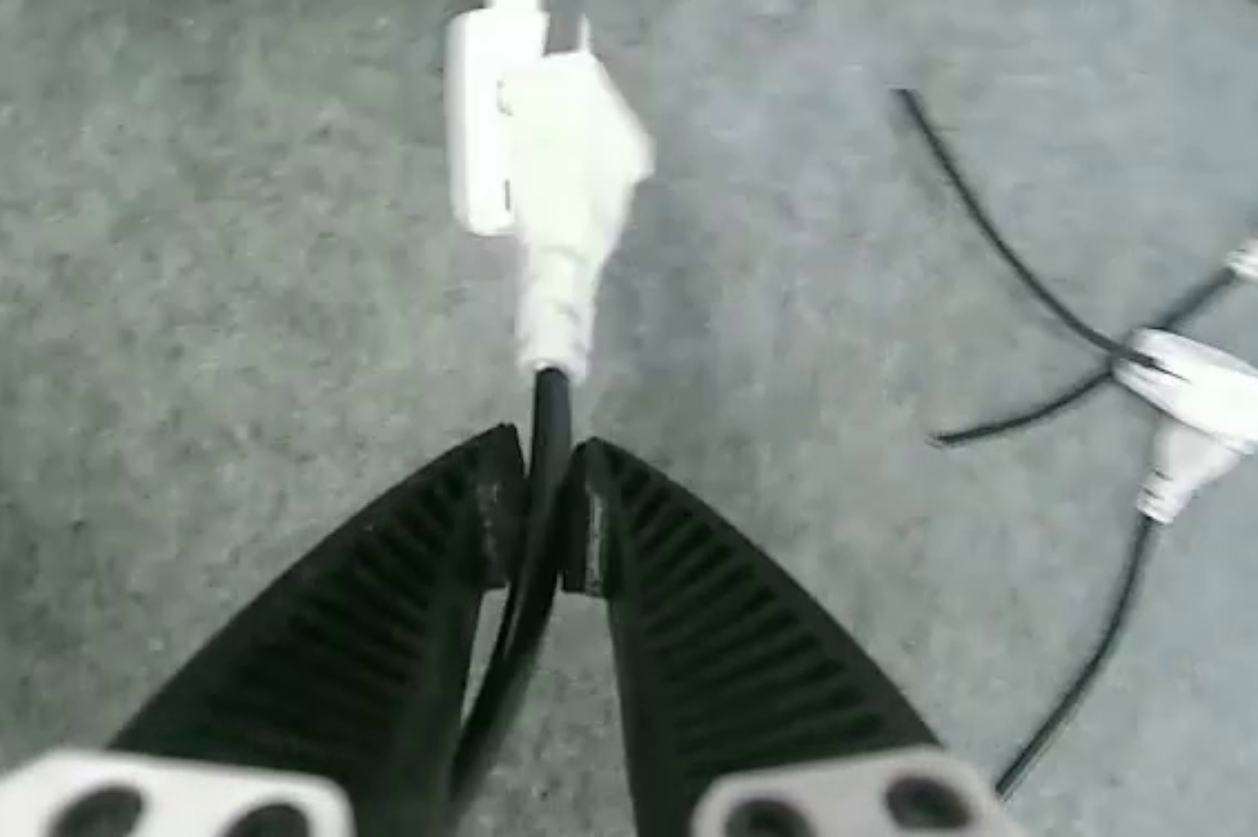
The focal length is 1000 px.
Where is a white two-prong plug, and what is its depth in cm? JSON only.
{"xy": [1223, 412], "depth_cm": 34.8}
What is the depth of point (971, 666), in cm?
33.5
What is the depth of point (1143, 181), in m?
0.312
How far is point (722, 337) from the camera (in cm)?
27.2
